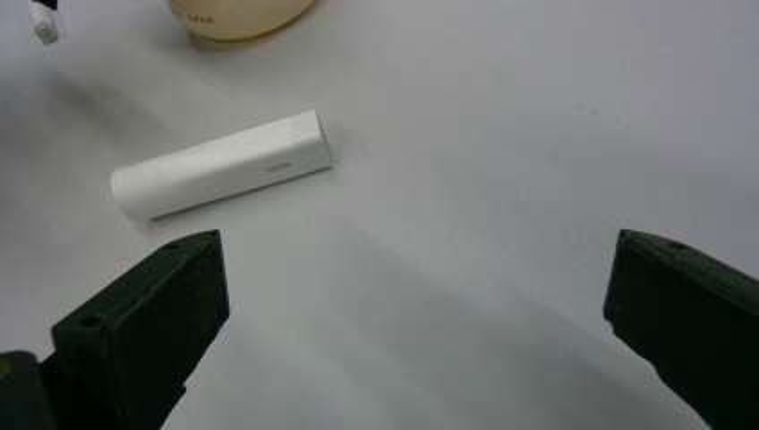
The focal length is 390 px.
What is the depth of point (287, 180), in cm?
17.2
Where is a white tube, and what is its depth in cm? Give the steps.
Location: (278, 151)
Endpoints: (115, 198), (324, 138)
Apparent span = sqrt((324 - 115)^2 + (198 - 138)^2) = 217 px
Actual span: about 8.9 cm
Depth = focal length * actual span / apparent span = 390 * 8.9 / 217 = 16.0 cm
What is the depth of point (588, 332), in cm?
11.7
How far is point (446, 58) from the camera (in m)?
0.20
